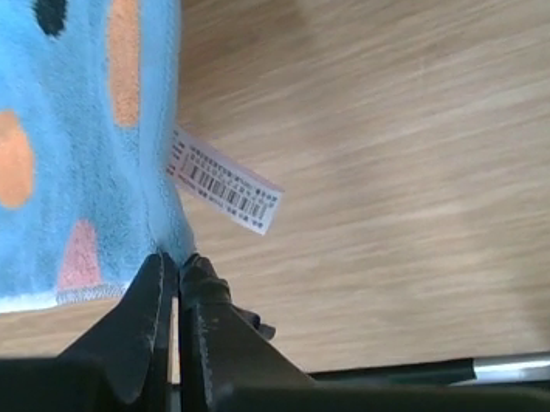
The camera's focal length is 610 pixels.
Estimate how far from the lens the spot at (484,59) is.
19.8 cm
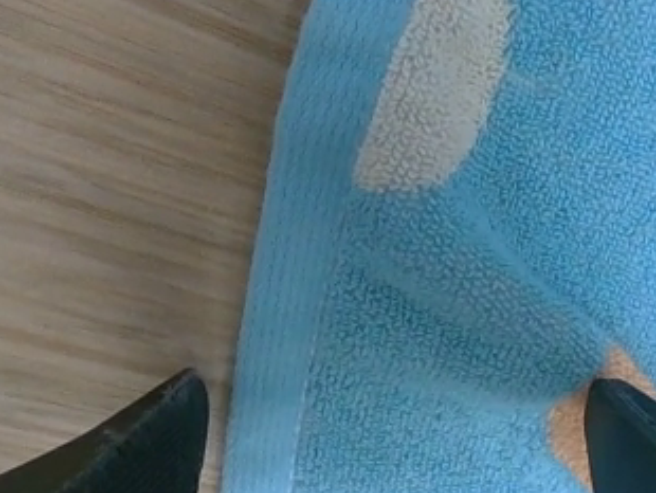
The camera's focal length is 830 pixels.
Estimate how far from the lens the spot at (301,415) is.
16.0 cm
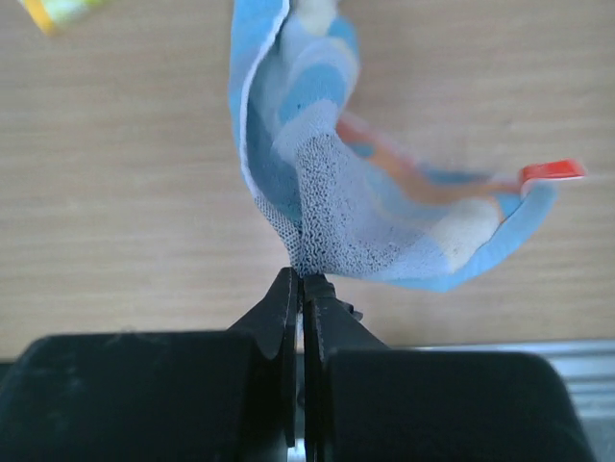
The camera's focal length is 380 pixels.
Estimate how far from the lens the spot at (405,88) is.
34.4 cm
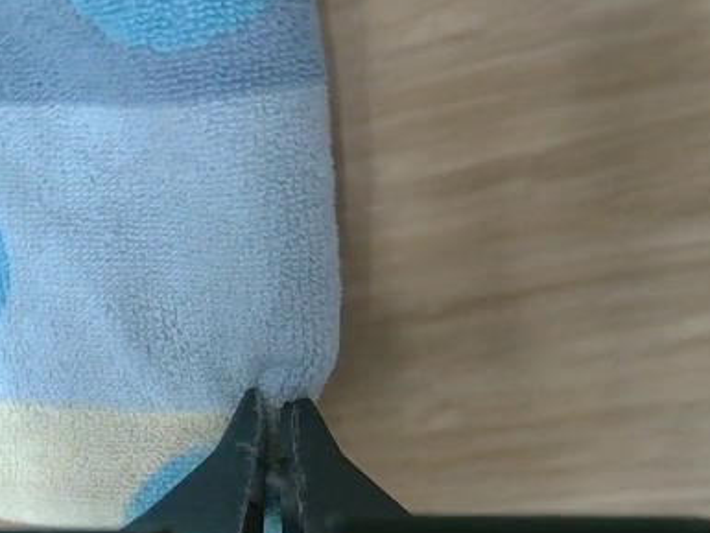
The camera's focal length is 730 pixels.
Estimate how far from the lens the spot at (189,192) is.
14.1 cm
